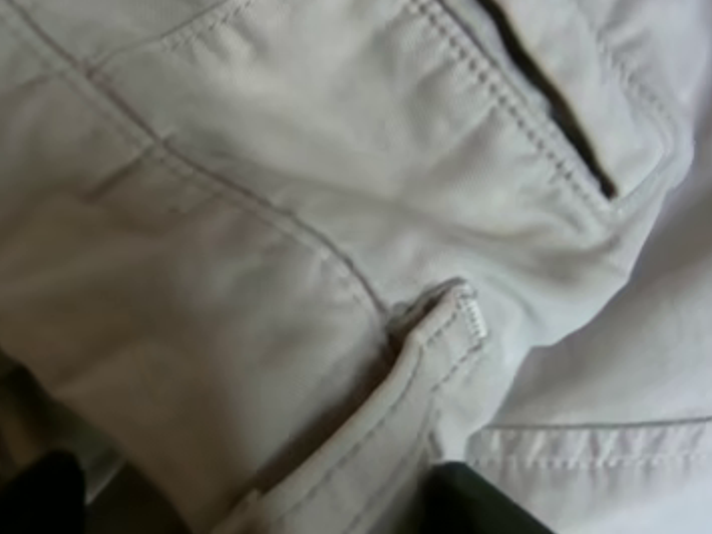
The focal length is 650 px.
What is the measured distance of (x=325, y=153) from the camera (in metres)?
0.118

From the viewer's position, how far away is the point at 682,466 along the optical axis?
0.141m

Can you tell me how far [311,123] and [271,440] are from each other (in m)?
0.058

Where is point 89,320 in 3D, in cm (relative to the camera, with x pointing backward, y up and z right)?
(-9.4, -0.8, -4.0)

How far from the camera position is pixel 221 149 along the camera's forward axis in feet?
0.357

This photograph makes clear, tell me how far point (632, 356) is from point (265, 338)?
0.277 ft

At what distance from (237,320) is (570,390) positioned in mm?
79

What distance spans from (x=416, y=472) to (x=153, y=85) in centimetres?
7.5

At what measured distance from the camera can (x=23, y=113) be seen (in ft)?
0.328

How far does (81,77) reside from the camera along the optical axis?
102 millimetres

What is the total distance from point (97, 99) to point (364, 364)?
2.41 inches

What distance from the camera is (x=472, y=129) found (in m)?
0.127

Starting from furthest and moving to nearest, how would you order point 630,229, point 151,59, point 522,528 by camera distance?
1. point 630,229
2. point 151,59
3. point 522,528

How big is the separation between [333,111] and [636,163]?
2.52 inches

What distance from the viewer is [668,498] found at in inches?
5.57

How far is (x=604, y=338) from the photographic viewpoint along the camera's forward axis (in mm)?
142

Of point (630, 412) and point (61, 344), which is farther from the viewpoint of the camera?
point (630, 412)

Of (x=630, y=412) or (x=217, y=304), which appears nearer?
(x=217, y=304)

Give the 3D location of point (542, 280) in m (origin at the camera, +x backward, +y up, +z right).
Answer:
(-0.122, -0.002, 0.033)

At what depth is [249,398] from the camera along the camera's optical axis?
0.090 m

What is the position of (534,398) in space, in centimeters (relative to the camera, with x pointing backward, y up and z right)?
(-14.1, -2.7, 3.6)

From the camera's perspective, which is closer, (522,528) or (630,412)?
(522,528)

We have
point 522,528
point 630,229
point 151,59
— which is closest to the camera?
point 522,528
